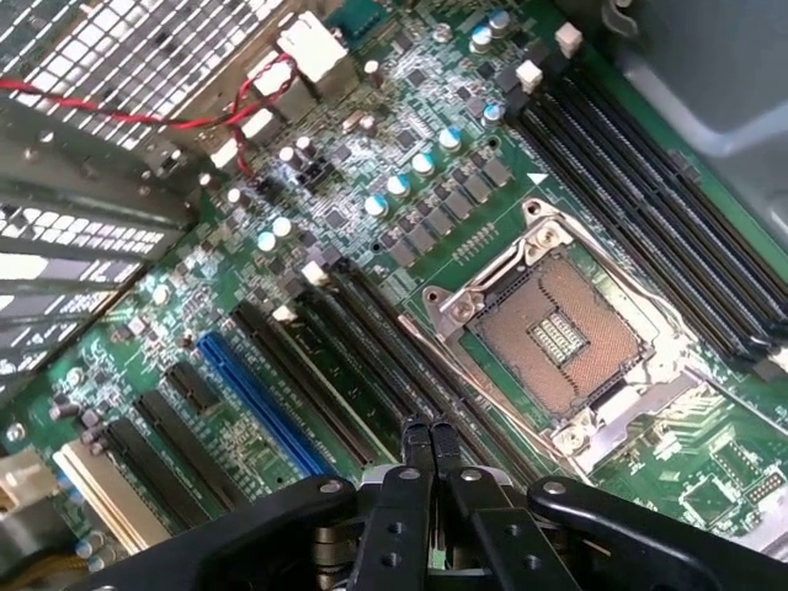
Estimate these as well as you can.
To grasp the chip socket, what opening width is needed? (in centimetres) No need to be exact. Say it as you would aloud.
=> six centimetres
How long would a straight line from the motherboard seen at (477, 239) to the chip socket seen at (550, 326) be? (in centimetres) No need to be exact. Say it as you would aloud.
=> five centimetres
